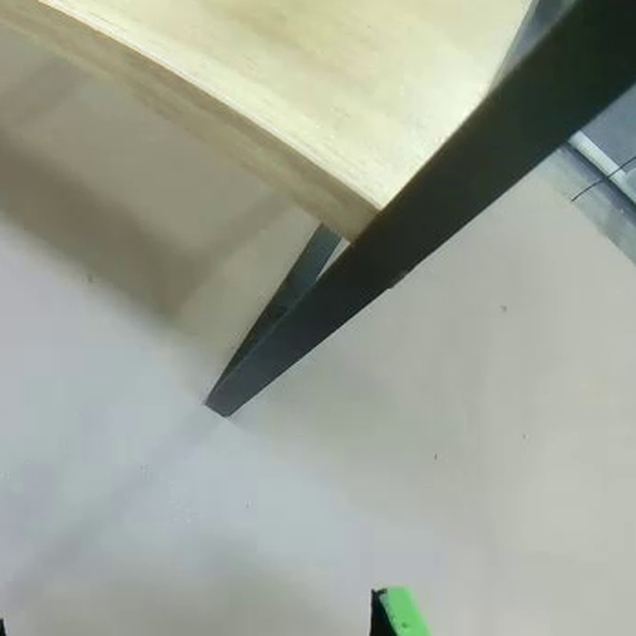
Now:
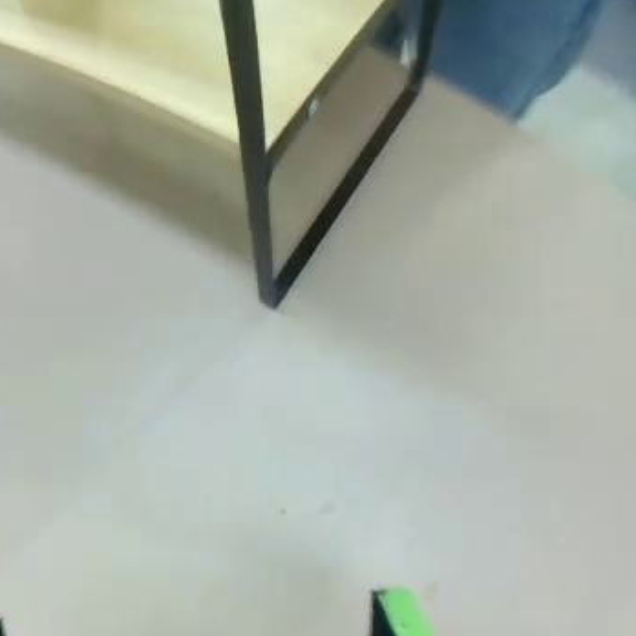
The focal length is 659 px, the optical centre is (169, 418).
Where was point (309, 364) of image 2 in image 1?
[276, 503]
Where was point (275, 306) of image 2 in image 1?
[228, 414]
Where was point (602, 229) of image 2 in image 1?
[623, 316]
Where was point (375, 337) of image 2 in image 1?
[368, 462]
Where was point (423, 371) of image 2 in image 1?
[427, 512]
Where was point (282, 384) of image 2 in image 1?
[236, 534]
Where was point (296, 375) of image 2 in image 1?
[258, 520]
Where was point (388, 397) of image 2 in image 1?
[382, 550]
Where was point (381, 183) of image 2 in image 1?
hidden
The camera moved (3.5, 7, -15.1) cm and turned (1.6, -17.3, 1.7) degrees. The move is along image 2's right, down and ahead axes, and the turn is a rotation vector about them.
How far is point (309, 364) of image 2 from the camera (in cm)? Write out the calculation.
In image 1: (276, 503)
Lens distortion: small
Corrected for the turn = (276, 503) rotated by (-1.6, 17.3, -1.7) degrees = (502, 525)
Disparity in x = 502 - 309 = 193 px
Pixels from centre = 502 - 169 = 333 px
Depth = (focal length * move right - pixels from centre * move ahead) / disparity = (659 * 3.5 - 333 * (-15.1)) / 193 = (2306.5 - (-5028.3)) / 193 = 7334.8 / 193 = 38.0 cm
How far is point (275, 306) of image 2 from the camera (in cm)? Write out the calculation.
In image 1: (228, 414)
Lens distortion: small
Corrected for the turn = (228, 414) rotated by (-1.6, 17.3, -1.7) degrees = (441, 428)
Disparity in x = 441 - 275 = 166 px
Pixels from centre = 441 - 169 = 272 px
Depth = (focal length * move right - pixels from centre * move ahead) / disparity = (659 * 3.5 - 272 * (-15.1)) / 166 = (2306.5 - (-4107.2)) / 166 = 6413.7 / 166 = 38.6 cm
